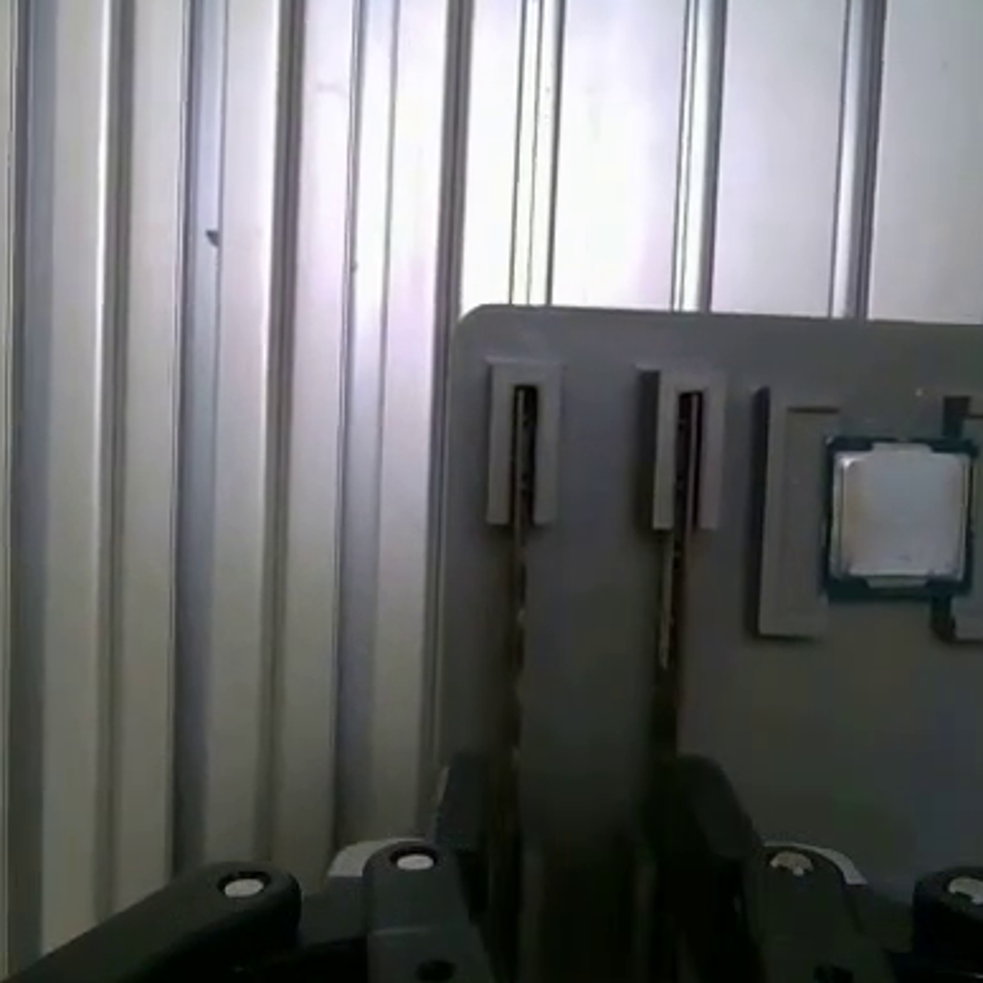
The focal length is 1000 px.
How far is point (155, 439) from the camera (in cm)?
24.1
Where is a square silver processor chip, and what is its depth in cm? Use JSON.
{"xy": [900, 492], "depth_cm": 23.0}
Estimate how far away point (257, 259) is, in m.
0.239
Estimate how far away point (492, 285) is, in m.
0.242
